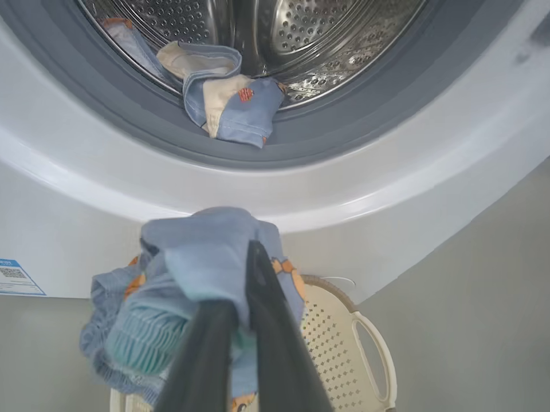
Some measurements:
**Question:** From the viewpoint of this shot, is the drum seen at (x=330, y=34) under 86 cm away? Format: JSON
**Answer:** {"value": true}

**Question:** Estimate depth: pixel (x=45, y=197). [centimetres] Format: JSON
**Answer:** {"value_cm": 20.9}

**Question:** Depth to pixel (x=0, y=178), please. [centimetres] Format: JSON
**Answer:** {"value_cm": 18.6}

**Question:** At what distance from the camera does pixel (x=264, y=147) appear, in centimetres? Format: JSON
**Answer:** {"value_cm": 23.6}

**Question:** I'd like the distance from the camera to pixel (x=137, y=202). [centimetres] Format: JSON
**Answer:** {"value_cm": 24.7}

